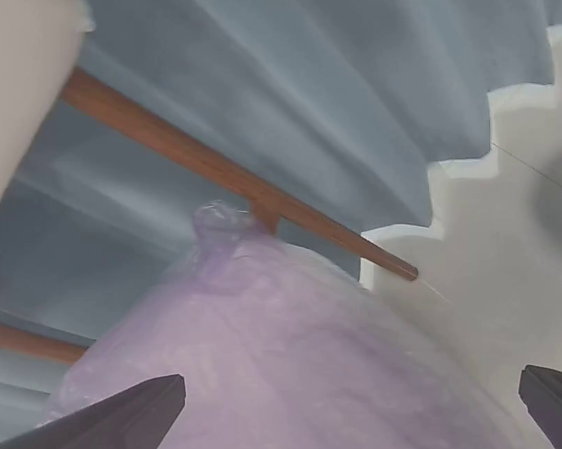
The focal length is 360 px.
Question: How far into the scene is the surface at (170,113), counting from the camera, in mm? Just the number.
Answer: 376

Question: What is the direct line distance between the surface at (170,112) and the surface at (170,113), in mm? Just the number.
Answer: 2

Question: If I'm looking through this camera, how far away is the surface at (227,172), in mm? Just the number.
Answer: 304

